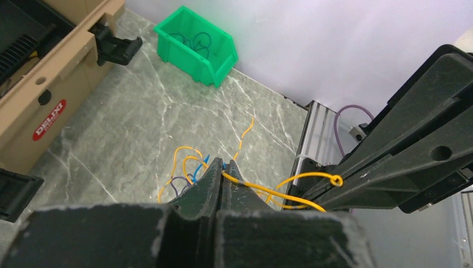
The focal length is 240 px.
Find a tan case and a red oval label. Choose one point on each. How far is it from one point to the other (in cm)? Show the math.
Tan case: at (70, 61), depth: about 32.0 cm
Red oval label: at (49, 120), depth: about 37.9 cm
Gap across the image: about 10.5 cm
Depth gap = 37.9 - 32.0 = 5.9 cm
Straight-line distance = sqrt(gap across the image^2 + depth gap^2) = sqrt(10.5^2 + 5.9^2) = 12.0 cm
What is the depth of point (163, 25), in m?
0.529
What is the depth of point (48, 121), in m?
0.376
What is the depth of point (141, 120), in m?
0.499
